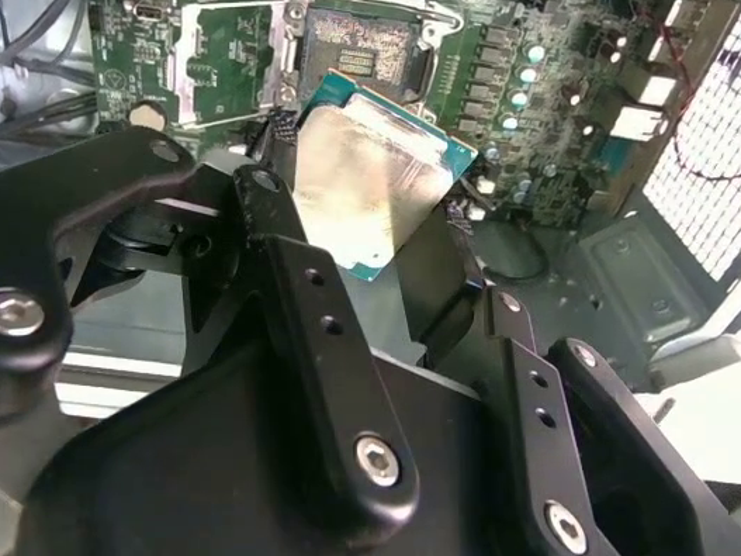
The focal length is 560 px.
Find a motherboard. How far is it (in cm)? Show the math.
Pixel: (481, 4)
Edge pixels: (94, 56), (668, 56)
Size in pixels = 668 - 94 = 574 px
Real size ~ 30.1 cm
Depth = focal length * real size / size in pixels = 560 * 30.1 / 574 = 29.4 cm
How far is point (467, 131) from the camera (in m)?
0.324
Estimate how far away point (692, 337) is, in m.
0.232
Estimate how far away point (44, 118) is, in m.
0.334
